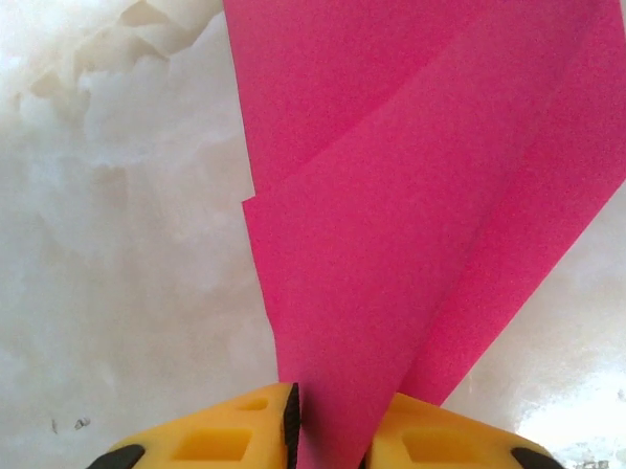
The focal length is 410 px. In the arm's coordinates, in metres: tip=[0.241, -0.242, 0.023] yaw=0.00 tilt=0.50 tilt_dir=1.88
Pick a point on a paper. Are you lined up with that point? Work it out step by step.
Paper: pixel (378, 274)
Spot straight below the gripper: (327, 405)
Offset right in the image ≈ 0.012 m
Offset up in the image ≈ 0.030 m
Image right, in the arm's axes = (cos(yaw), sin(yaw)) = (cos(0.00), sin(0.00)) = (1.000, 0.000)
Image up, in the arm's axes = (-sin(yaw), cos(yaw)) = (0.000, 1.000)
Move = offset right × image right + offset up × image up = 0.012 × (1.000, 0.000) + 0.030 × (0.000, 1.000) = (0.012, 0.030) m
Goal = tip + move = (0.241, -0.242) + (0.012, 0.030) = (0.253, -0.212) m
Distance to move = √(0.012² + 0.030²) = 0.032 m
Lined up (within 0.02 m)? 0.032 ≥ 0.02, so no
